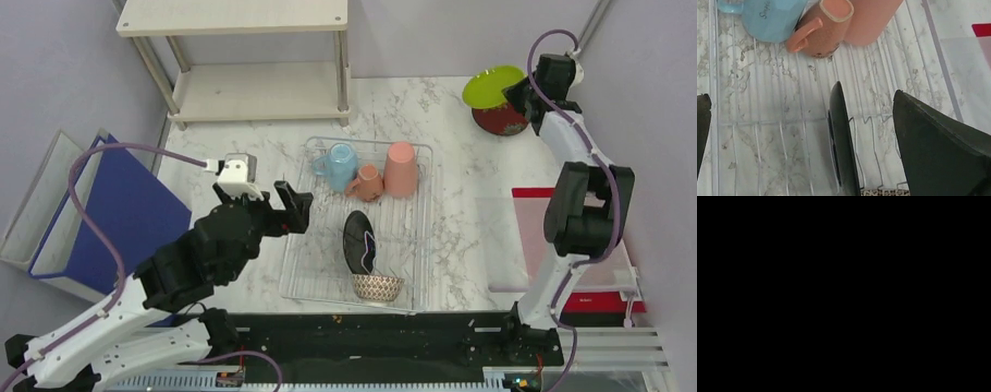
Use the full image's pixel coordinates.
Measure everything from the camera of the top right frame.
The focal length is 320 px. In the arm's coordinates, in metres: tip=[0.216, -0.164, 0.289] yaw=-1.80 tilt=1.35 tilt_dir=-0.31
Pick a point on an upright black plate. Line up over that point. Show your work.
Upright black plate: at (840, 143)
Where the gripper would land: (729, 175)
Gap right in the picture ~ 0.090 m
Gap up in the picture ~ 0.018 m
Picture right, in the arm's axes = (cos(yaw), sin(yaw)) = (cos(-1.80), sin(-1.80)) = (-0.227, -0.974)
Picture up, in the arm's axes = (-sin(yaw), cos(yaw)) = (0.974, -0.227)
Move = gap right * picture right + gap up * picture up = 0.090 * (-0.227, -0.974) + 0.018 * (0.974, -0.227) = (-0.003, -0.092) m
Goal = tip + move = (0.216, -0.164) + (-0.003, -0.092) = (0.213, -0.256) m
Length of the move = sqrt((-0.003)**2 + (-0.092)**2) = 0.092 m
Lined up before the move (within 0.02 m)? 0.092 >= 0.02, so no
